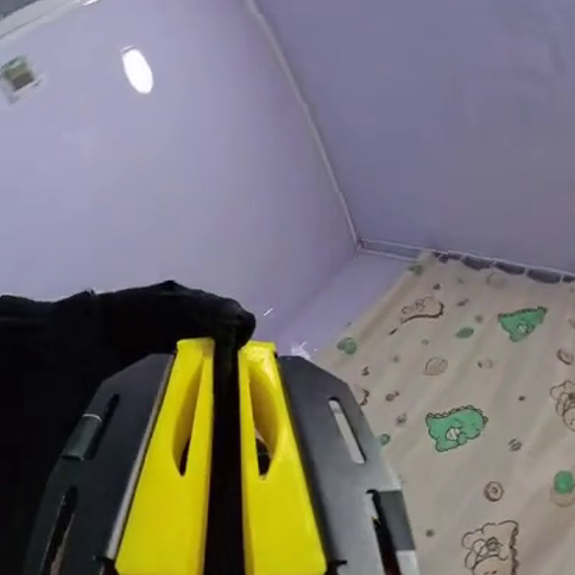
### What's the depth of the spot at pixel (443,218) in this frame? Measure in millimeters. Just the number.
2626

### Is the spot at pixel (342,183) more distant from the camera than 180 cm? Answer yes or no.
yes

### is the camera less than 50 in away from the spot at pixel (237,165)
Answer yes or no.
no

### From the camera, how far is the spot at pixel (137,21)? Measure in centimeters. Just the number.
199.1

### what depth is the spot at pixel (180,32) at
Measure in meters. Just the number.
2.176

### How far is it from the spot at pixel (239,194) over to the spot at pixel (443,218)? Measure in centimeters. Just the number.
139.4

